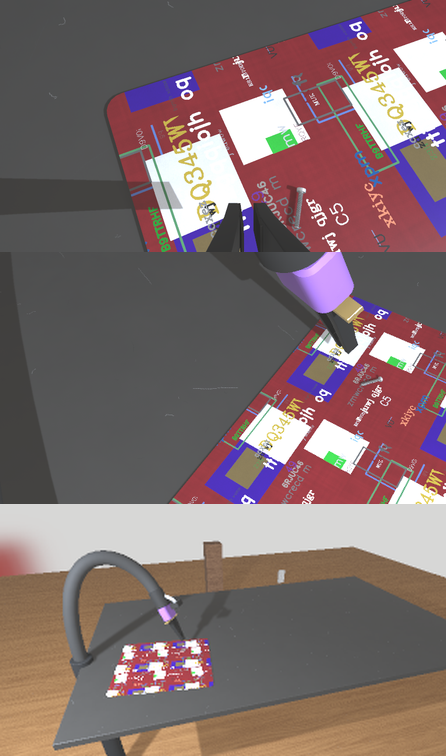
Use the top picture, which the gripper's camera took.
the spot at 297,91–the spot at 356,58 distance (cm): 6.0
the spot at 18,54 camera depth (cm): 22.9
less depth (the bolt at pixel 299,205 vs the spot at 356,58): bolt at pixel 299,205
